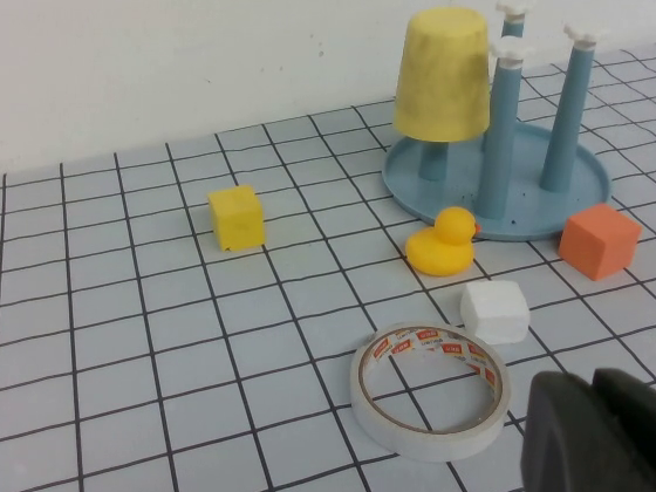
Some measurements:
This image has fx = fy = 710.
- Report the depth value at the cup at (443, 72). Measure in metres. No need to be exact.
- The camera is 0.53 m from the cup at (443, 72).
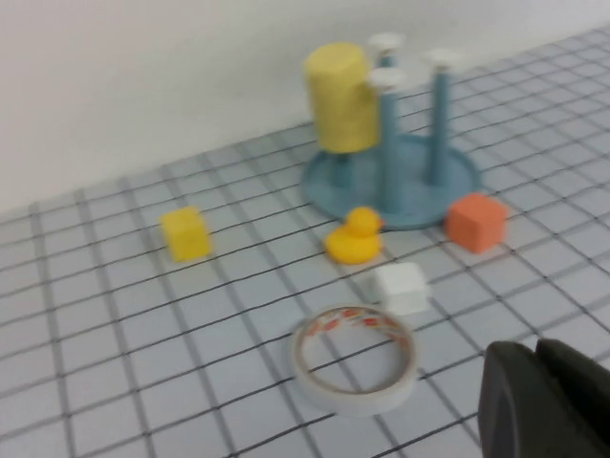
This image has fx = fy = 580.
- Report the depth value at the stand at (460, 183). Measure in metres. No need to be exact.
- The camera is 0.61 m from the stand at (460, 183).
